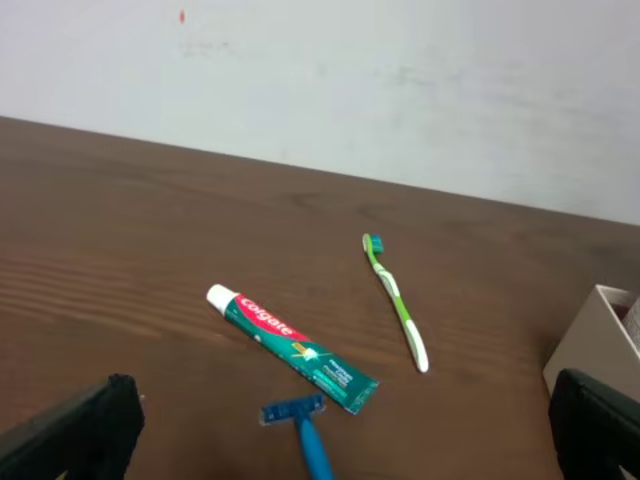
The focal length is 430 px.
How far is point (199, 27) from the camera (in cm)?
52.2
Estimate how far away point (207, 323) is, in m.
0.334
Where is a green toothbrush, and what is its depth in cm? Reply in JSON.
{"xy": [372, 242], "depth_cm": 45.4}
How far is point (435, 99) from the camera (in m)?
0.556
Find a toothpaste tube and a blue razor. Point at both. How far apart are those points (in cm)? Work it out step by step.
Toothpaste tube: pixel (348, 386), depth ≈ 29.2 cm
Blue razor: pixel (298, 408), depth ≈ 28.1 cm
Difference in the image plane ≈ 3.5 cm
Depth difference = 29.2 - 28.1 = 1.1 cm
Distance = sqrt(difference in the image plane^2 + depth difference^2) = sqrt(3.5^2 + 1.1^2) = 3.7 cm
